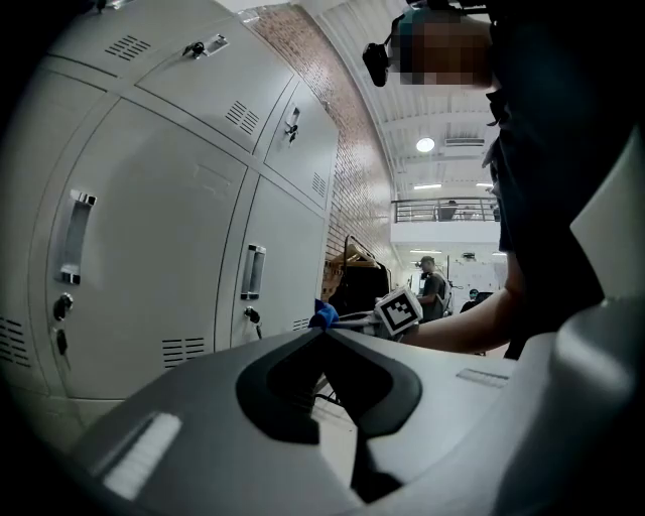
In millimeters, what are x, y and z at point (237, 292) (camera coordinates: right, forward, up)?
(-154, 250, -65)

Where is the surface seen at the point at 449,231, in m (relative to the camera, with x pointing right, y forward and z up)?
(3.960, 3.896, 0.798)

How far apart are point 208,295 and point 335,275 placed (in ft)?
4.384

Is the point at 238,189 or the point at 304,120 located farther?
the point at 304,120

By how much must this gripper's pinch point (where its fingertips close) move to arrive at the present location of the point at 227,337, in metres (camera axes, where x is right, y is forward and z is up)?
(-0.178, 0.117, -0.090)

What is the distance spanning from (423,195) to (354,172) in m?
4.539

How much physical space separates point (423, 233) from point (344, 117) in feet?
13.320

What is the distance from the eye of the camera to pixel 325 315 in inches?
11.48

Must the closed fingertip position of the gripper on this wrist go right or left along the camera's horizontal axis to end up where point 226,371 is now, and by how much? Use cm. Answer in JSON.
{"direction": "left", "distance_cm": 5.1}

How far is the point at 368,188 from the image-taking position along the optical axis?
246.5 centimetres

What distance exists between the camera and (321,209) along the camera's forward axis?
49.2 centimetres

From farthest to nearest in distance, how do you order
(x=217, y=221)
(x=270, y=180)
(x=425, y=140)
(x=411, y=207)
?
(x=411, y=207) → (x=425, y=140) → (x=270, y=180) → (x=217, y=221)

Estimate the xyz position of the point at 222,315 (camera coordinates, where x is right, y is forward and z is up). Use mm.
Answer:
(-172, 224, -102)

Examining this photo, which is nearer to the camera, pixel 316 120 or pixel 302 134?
pixel 302 134

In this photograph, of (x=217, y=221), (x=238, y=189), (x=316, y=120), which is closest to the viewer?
(x=217, y=221)

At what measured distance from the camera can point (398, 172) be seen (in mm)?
4675

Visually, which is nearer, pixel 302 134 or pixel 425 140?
pixel 302 134

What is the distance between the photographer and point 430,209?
4363mm

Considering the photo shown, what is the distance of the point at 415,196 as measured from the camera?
197.41 inches

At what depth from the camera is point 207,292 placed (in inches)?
8.03

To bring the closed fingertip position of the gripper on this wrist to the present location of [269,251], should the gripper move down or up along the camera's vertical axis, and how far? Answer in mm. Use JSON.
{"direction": "up", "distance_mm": 65}

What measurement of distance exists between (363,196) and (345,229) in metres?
0.911

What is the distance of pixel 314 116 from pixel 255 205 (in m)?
0.448

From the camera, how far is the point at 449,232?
153.09 inches

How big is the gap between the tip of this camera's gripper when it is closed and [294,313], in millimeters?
300

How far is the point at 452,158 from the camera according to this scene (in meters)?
3.432

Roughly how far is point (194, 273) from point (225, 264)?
0.053 metres
